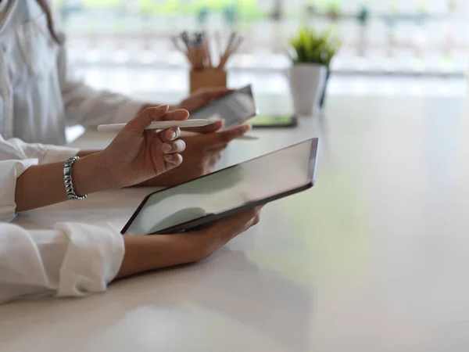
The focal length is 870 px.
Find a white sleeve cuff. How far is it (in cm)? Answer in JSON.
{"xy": [89, 258], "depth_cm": 101.4}
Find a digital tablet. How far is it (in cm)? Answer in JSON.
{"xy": [226, 192], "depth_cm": 114.0}
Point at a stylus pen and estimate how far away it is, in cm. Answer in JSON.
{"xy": [157, 125], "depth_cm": 113.3}
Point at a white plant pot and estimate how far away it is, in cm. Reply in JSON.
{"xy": [306, 87], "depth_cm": 223.0}
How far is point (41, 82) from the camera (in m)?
1.768
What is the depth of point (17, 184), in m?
1.231
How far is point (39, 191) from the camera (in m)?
1.225
